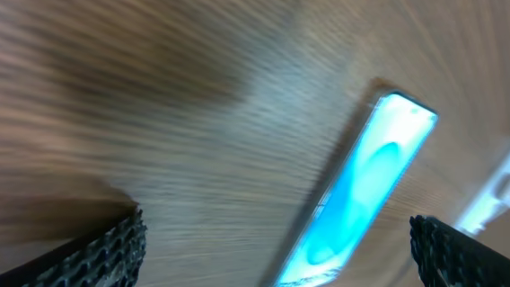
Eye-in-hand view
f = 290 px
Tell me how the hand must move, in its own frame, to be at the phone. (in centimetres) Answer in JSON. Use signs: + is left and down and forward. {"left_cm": -6.5, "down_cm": -0.4, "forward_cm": 7.4}
